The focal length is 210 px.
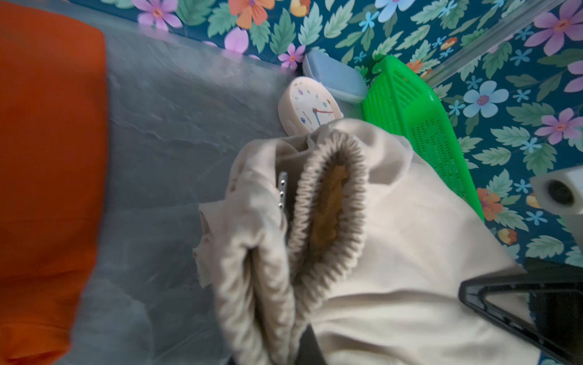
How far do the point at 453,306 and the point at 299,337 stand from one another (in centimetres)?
16.2

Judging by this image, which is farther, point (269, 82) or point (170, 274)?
point (269, 82)

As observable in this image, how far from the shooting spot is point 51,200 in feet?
0.507

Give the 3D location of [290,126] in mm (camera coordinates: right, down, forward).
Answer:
(-4, -86, 343)

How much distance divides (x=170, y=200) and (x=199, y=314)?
0.115 m

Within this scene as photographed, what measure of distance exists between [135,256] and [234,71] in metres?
0.287

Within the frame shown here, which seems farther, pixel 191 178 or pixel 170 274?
pixel 191 178

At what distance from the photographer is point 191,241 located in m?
0.218

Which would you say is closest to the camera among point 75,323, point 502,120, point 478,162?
point 75,323

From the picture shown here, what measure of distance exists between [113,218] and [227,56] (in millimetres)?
289

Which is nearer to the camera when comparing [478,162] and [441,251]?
[441,251]

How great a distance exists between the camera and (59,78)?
17.9cm

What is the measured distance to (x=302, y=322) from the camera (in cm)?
6.7

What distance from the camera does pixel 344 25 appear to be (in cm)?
40.7

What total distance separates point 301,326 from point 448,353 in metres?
0.160

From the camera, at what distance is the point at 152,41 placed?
0.887 ft

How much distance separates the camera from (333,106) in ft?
1.339

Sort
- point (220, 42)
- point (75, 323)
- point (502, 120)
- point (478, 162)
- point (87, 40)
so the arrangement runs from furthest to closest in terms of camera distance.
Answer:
1. point (478, 162)
2. point (502, 120)
3. point (220, 42)
4. point (87, 40)
5. point (75, 323)

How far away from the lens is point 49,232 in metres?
0.147

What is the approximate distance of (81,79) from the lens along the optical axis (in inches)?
7.52

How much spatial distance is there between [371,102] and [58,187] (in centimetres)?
54.8

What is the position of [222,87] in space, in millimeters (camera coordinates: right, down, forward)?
(-107, -136, 312)

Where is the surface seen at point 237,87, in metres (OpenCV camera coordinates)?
(-0.089, -0.142, 0.328)
